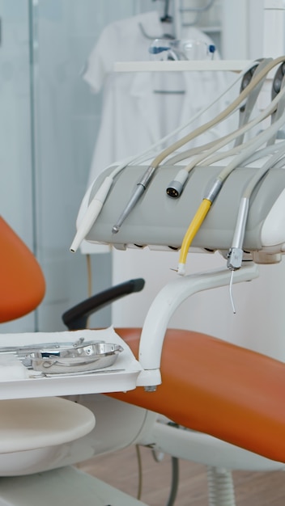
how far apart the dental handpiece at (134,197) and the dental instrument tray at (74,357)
1.1 ft

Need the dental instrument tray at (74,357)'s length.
0.5 ft

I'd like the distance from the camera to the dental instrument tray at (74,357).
7.4 ft

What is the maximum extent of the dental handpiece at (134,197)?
0.5 ft

